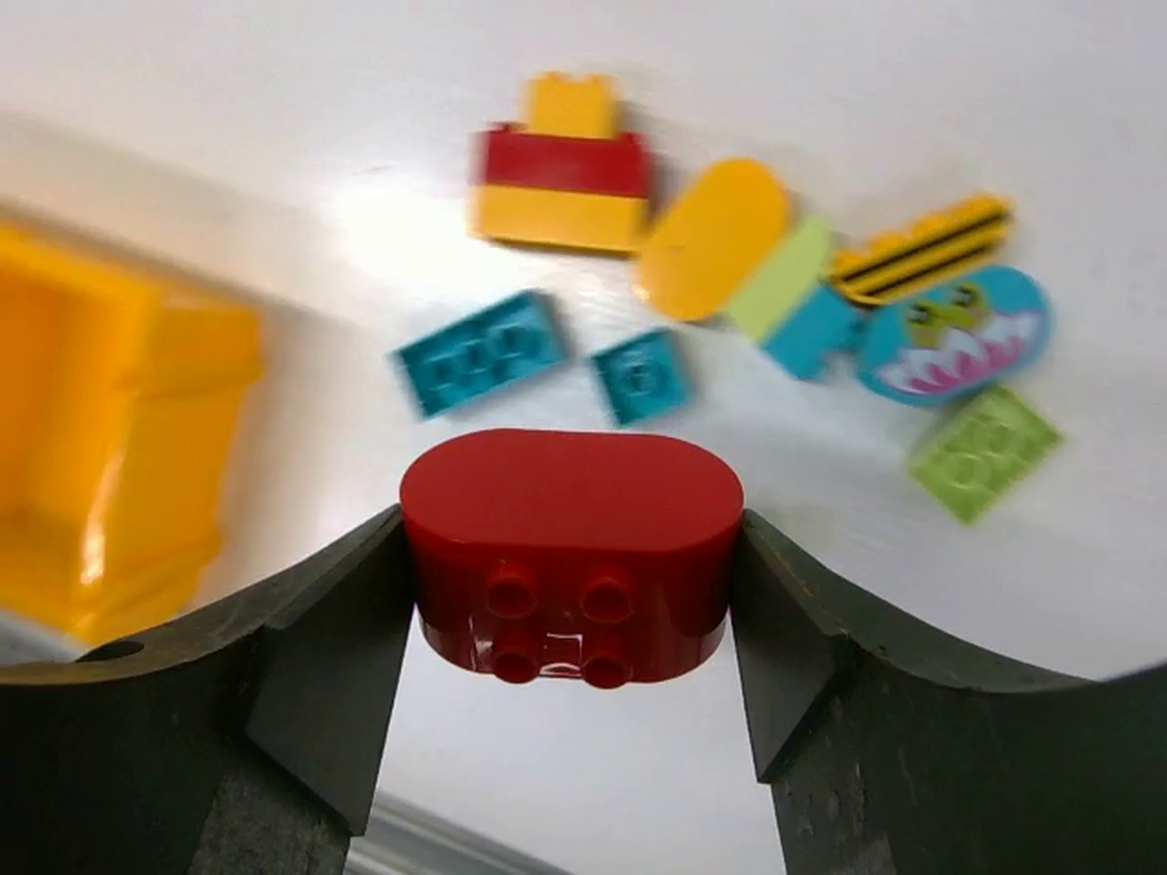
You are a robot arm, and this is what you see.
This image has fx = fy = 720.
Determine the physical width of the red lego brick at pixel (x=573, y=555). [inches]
2 inches
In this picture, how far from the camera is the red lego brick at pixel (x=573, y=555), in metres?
0.12 metres
